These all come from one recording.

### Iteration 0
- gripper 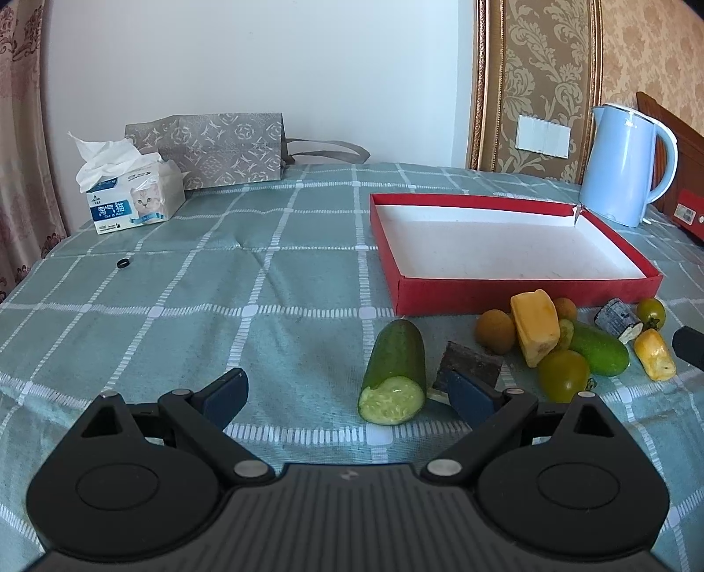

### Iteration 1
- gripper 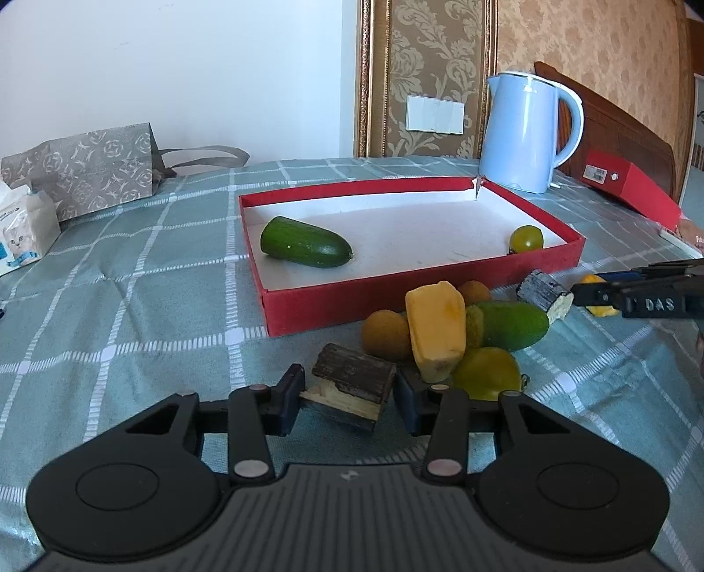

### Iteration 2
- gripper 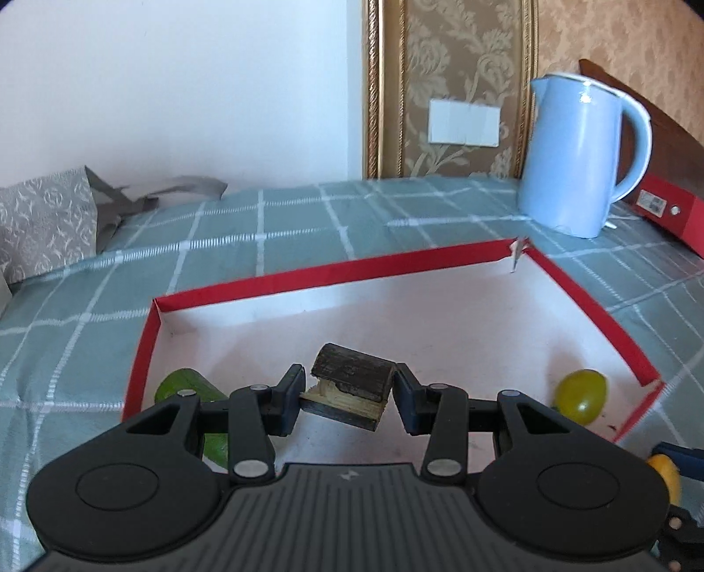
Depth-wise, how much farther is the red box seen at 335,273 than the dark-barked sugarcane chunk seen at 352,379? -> ~11.5 cm
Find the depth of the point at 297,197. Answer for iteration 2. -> ~45.7 cm
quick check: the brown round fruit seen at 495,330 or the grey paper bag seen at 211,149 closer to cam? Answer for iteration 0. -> the brown round fruit
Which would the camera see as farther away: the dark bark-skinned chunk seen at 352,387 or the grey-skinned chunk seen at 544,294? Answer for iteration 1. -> the grey-skinned chunk
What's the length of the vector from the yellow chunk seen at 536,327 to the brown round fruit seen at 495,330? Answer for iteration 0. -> ~2.8 cm
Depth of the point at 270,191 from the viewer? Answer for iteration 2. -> ~47.9 cm
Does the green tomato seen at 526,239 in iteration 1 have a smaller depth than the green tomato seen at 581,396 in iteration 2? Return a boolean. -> false
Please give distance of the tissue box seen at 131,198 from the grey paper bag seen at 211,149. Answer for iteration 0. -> ~16.8 cm
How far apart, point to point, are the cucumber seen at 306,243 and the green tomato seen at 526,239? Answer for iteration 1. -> ~20.1 cm
